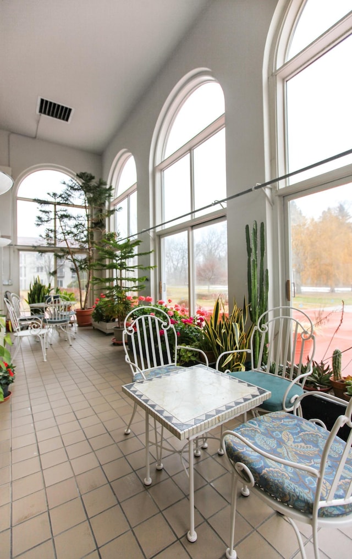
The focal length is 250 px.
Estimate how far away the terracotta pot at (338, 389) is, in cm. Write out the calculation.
Edge pixels: (341, 378), (341, 398)
Real size: about 14.1 cm
Apparent size = 398 - 378 = 20 px
Depth = focal length * real size / apparent size = 250 * 14.1 / 20 = 176.2 cm
